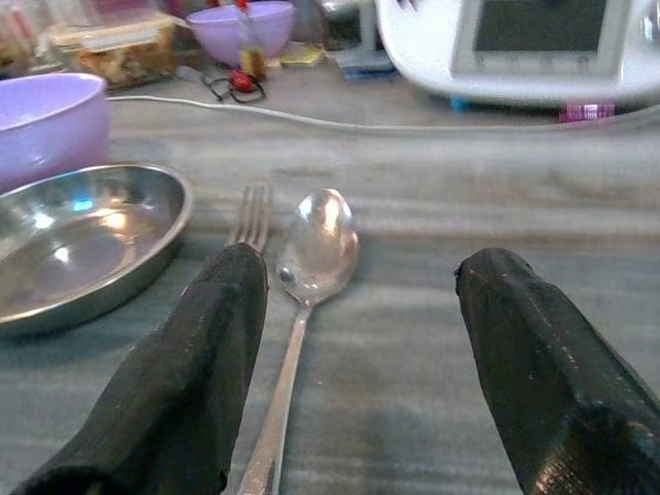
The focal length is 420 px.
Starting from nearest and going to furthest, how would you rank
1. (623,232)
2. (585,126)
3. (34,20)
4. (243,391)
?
(243,391) → (623,232) → (585,126) → (34,20)

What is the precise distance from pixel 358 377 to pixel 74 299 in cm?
11.8

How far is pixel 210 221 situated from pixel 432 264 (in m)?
0.130

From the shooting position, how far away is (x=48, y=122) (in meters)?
0.249

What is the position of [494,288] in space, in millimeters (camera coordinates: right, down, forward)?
(33, 10, 82)

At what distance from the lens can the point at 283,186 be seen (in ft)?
0.916

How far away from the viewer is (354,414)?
0.145m

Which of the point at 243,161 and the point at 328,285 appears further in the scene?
the point at 243,161

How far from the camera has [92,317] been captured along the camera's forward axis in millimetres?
190

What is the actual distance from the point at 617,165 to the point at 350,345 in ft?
0.716

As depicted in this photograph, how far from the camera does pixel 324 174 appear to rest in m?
0.289

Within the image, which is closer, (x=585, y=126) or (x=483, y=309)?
(x=483, y=309)

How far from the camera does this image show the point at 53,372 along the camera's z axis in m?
0.170

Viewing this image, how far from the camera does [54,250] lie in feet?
0.783

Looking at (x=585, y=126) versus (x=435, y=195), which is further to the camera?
(x=585, y=126)

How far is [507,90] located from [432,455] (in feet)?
0.957

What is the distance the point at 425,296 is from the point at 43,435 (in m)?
0.157

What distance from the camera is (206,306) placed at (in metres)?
0.071

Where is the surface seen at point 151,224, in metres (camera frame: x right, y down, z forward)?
(-0.101, -0.009, 0.235)

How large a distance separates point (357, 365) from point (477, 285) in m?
0.082

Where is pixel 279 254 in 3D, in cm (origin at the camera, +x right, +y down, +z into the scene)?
(-2.5, 0.7, 21.6)

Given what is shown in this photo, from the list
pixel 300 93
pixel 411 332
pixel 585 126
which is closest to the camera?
pixel 411 332

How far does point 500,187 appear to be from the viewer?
255 mm
